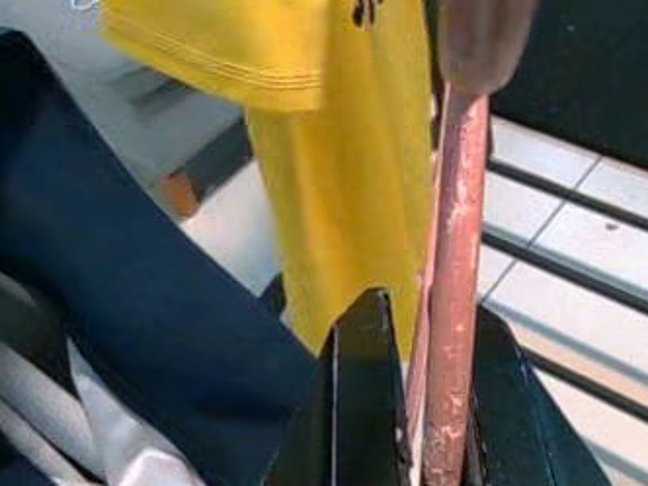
For this image, determine the depth of the pink bar near (x=447, y=317). I need it in metres. Reply in plain English. (Use unknown if it's out of view.)
0.075 metres from the camera.

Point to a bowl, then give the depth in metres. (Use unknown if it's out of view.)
unknown

